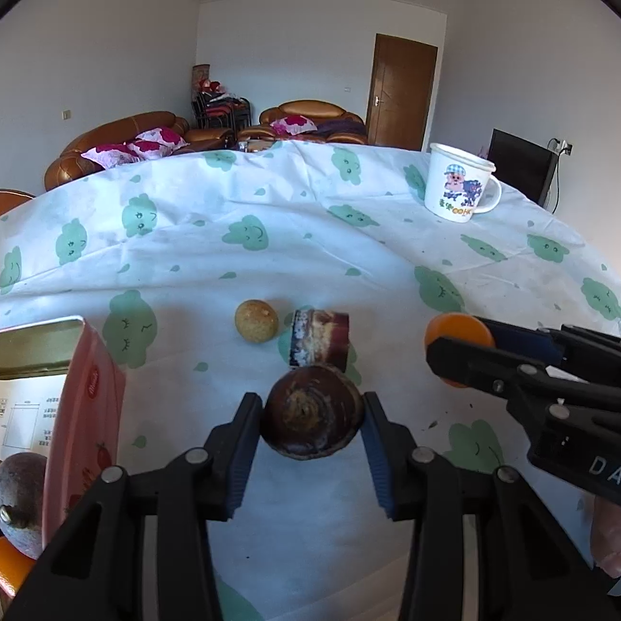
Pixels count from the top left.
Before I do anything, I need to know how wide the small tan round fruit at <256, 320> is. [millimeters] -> 27mm.
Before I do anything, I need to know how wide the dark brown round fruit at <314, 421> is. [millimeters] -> 38mm.
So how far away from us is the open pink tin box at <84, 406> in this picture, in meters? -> 0.100m.
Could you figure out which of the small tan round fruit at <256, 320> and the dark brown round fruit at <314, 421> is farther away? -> The small tan round fruit.
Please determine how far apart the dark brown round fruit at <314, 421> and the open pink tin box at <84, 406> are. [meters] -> 0.103m.
